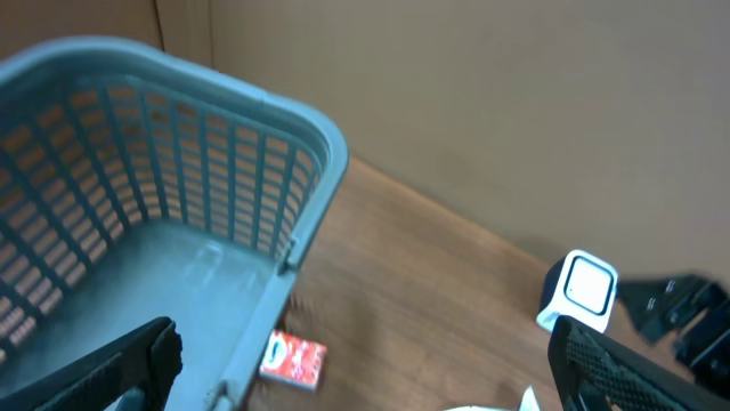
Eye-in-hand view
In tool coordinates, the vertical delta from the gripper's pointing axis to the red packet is 0.30 metres down.
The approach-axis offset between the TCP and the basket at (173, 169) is 0.36 metres.
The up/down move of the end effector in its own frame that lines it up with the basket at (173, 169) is 0.09 metres down.
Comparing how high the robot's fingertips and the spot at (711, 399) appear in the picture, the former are higher.
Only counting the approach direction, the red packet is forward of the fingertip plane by 0.26 metres.
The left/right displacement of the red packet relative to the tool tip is 0.09 metres to the left.
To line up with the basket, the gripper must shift left.
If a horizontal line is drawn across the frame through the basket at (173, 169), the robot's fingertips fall below it.
